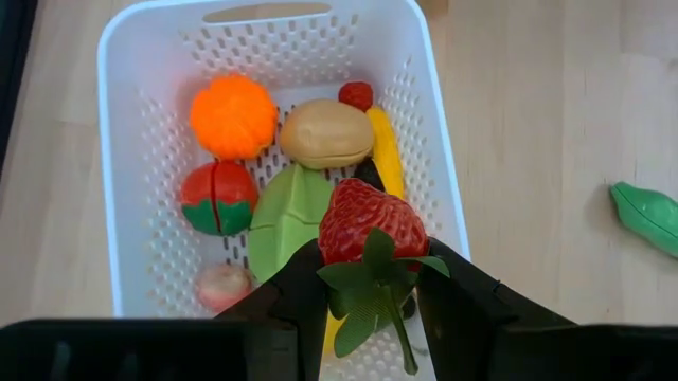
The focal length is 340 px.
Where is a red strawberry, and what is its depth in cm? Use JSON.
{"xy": [363, 210], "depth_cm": 8.8}
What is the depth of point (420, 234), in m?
0.086
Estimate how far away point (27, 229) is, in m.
0.215
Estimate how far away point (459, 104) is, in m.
0.249
